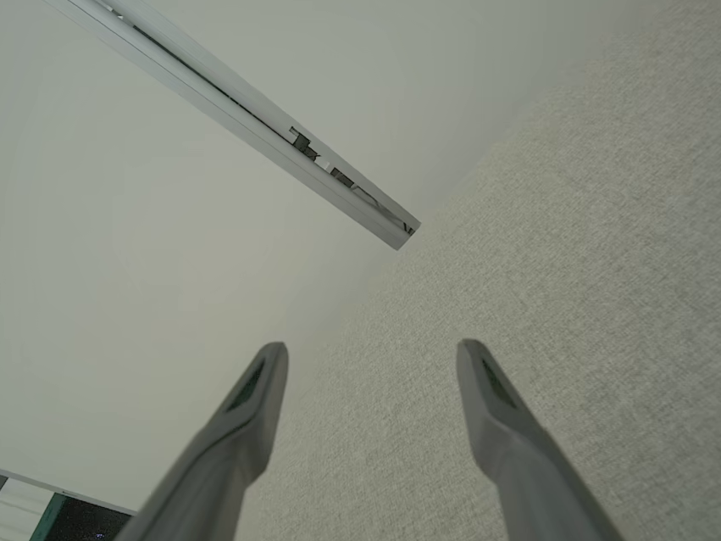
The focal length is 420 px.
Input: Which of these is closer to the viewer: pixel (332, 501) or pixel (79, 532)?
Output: Pixel (332, 501).
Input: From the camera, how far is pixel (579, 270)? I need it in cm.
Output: About 20.9 cm.
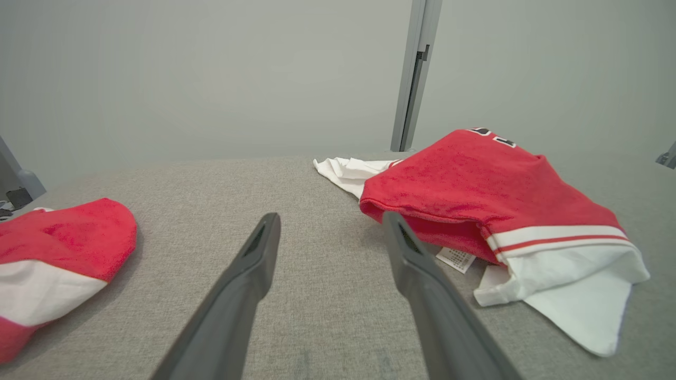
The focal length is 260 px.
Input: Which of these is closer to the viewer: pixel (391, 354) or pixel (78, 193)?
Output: Pixel (391, 354).
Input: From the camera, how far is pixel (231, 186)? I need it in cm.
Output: About 31.8 cm.
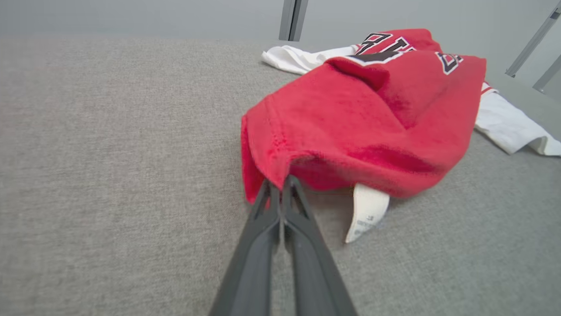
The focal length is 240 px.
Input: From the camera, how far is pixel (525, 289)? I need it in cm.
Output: About 13.2 cm.
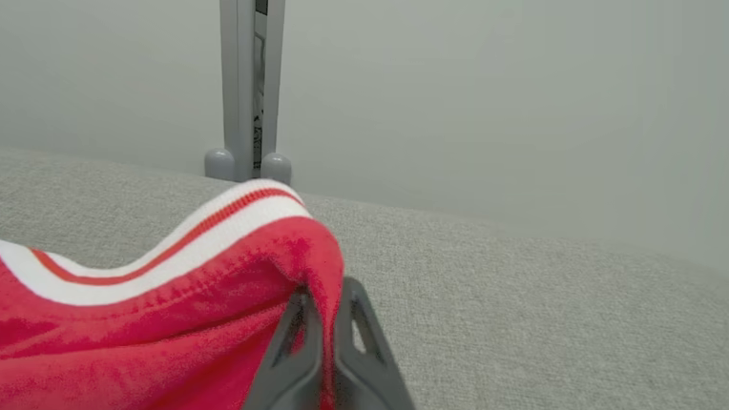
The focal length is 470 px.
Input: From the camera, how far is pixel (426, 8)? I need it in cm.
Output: About 51.4 cm.
